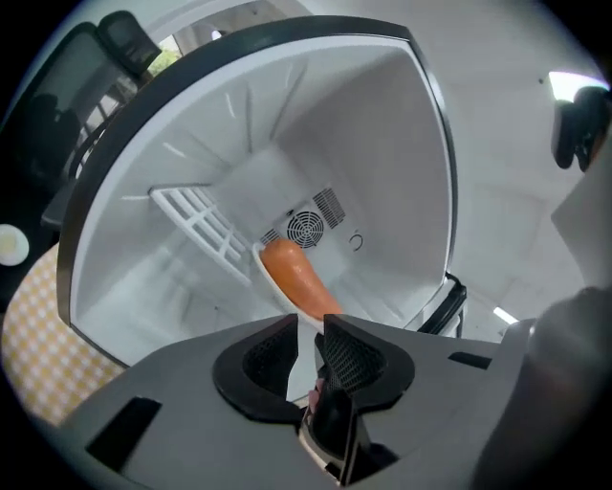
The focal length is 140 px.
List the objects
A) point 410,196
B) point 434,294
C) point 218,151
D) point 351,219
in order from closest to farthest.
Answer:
1. point 218,151
2. point 410,196
3. point 434,294
4. point 351,219

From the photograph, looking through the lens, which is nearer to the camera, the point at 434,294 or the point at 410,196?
the point at 410,196

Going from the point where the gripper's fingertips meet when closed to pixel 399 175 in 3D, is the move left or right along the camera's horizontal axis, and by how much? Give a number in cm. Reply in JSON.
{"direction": "right", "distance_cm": 11.8}

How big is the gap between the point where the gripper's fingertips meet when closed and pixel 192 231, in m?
0.12

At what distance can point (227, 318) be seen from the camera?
0.27 metres

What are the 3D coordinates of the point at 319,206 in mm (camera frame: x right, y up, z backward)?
(20, 80, -301)

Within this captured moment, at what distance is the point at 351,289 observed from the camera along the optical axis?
344 millimetres

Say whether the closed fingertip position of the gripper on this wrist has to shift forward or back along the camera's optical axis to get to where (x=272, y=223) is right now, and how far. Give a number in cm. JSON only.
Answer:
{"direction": "forward", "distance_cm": 16.8}

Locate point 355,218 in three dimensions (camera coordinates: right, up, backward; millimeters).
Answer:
(111, 63, -347)

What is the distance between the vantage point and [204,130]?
0.204ft

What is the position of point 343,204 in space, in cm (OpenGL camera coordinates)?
(7.7, 9.1, -32.1)

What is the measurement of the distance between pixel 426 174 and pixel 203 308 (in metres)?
0.41

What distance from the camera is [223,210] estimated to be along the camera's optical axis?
230mm

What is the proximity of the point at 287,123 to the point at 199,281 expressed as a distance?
328 mm

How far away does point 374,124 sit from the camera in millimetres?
141

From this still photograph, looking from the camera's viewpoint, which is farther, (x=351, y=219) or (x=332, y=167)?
(x=351, y=219)

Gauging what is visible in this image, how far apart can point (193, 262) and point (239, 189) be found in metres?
0.17

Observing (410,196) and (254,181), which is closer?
(410,196)

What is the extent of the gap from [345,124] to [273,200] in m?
0.18

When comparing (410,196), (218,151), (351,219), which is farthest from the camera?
(351,219)

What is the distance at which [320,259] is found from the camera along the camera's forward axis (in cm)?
35.3

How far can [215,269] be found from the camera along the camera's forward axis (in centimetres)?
26.6

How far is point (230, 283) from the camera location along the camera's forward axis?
0.953ft

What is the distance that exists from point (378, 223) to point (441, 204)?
6.40 inches

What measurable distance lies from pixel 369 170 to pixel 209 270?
1.170 feet

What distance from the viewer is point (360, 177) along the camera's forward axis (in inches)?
9.89

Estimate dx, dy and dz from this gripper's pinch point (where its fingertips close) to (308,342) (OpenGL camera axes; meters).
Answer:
(-0.012, -0.170, -0.183)
